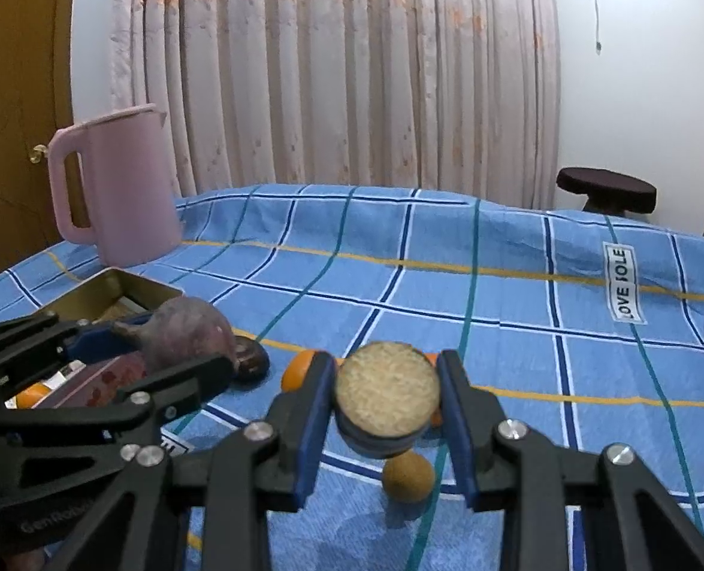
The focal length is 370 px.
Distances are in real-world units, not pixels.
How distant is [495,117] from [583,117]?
78.8 centimetres

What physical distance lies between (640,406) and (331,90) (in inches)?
51.59

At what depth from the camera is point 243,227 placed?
1.577 ft

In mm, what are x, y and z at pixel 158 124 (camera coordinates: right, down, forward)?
(-276, -220, 427)

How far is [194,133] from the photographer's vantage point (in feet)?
3.231

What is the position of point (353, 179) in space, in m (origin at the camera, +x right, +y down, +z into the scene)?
(0.004, -0.411, 1.391)

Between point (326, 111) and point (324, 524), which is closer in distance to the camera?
point (324, 524)

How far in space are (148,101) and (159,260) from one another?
704 mm

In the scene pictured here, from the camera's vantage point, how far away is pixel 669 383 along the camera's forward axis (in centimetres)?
18.4

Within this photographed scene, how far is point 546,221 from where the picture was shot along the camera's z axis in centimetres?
33.5

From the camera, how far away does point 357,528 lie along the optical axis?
5.76 inches

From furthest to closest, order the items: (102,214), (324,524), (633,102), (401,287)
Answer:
(633,102), (102,214), (401,287), (324,524)

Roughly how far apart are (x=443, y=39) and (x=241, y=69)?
0.932m

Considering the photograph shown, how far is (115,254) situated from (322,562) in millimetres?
473

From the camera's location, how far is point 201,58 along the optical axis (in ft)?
2.894

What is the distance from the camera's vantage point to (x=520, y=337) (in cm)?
26.2

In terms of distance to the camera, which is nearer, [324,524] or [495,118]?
[324,524]

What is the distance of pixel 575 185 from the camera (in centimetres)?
165.6

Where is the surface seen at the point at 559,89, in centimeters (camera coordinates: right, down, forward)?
(137.0, -131.5, 191.2)

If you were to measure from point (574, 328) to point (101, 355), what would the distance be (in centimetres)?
32.8

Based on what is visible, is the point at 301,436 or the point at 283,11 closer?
the point at 301,436

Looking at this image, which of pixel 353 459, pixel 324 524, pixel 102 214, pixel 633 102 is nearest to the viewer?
pixel 324 524

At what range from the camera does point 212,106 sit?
96.5cm
